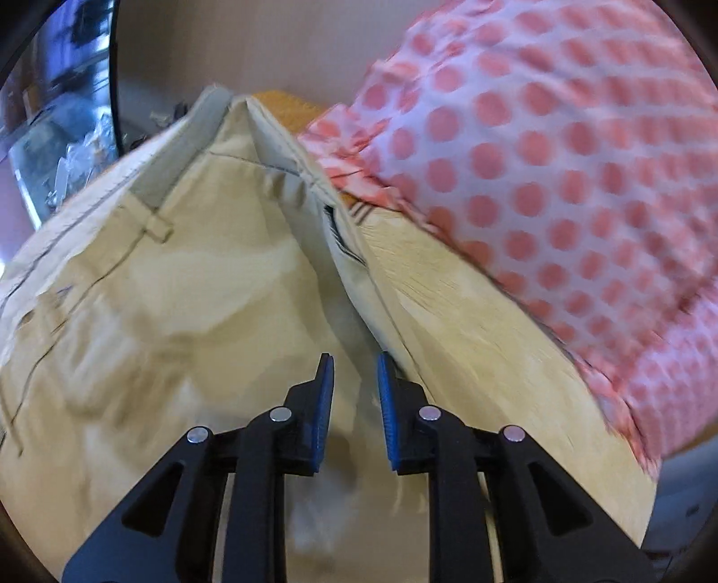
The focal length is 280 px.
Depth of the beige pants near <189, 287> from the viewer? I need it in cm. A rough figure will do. Approx. 14 centimetres.
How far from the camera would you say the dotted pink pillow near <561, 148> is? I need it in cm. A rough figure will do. Approx. 15 centimetres.
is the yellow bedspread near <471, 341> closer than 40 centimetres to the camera Yep.
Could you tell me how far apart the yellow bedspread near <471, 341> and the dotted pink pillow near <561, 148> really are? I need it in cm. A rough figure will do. Approx. 17 centimetres.
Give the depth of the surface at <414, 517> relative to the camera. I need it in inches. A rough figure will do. Approx. 4 inches.
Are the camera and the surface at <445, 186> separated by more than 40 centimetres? Nope.
